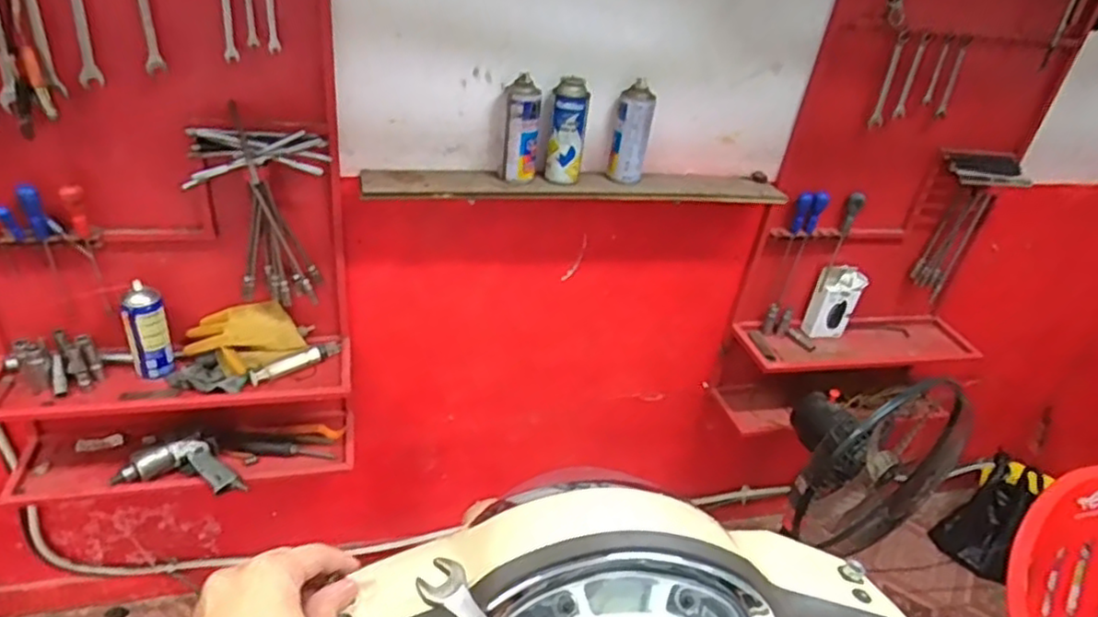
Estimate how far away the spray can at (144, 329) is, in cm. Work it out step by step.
Opposite edges: (136, 279), (157, 379)
True size ≈ 17.7 cm
Size in the image = √((157 − 136)² + (379 − 279)²) = 102 px
Focal length ≈ 690 px
Depth = focal length × true size ÷ size in the image = 690 × 17.7 ÷ 102 = 119.7 cm
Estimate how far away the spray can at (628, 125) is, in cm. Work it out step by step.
Opposite edges: (640, 78), (620, 183)
True size ≈ 19.4 cm
Size in the image = √((640 − 620)² + (183 − 78)²) = 107 px
Depth = focal length × true size ÷ size in the image = 690 × 19.4 ÷ 107 = 125.1 cm
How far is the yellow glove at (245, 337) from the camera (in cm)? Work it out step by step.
Opposite edges: (185, 355), (286, 311)
True size ≈ 20.1 cm
Size in the image = √((286 − 185)² + (355 − 311)²) = 110 px
Depth = focal length × true size ÷ size in the image = 690 × 20.1 ÷ 110 = 126.1 cm
